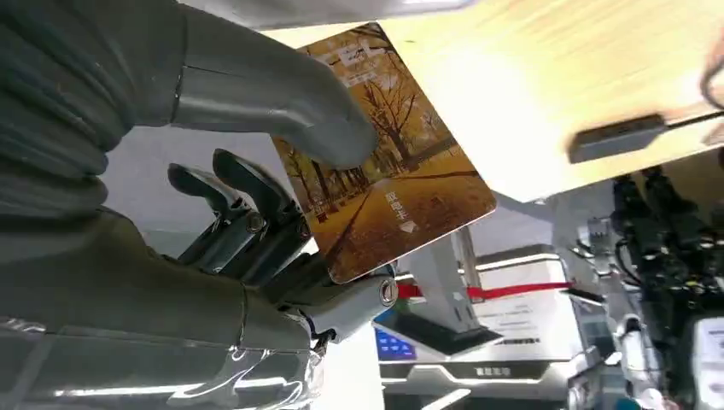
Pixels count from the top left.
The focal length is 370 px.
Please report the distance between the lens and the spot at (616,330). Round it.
1.6m
